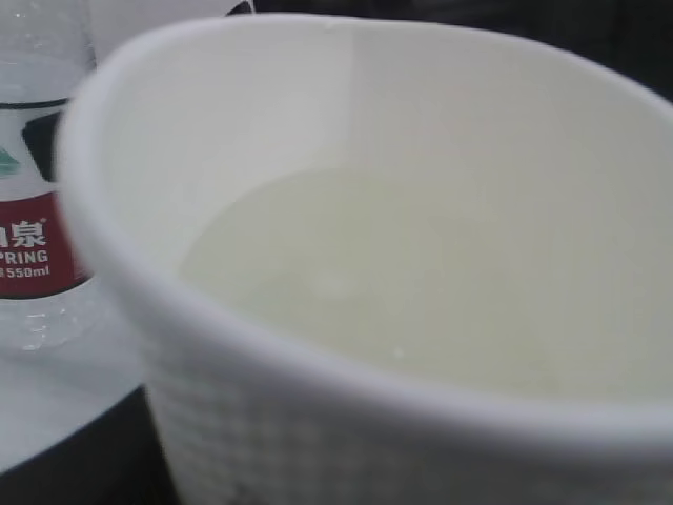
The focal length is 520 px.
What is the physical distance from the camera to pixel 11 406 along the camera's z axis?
8.77 inches

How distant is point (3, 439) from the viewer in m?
0.21

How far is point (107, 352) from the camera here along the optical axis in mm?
260

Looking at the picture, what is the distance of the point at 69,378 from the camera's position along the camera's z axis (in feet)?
0.80

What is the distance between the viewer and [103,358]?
258mm
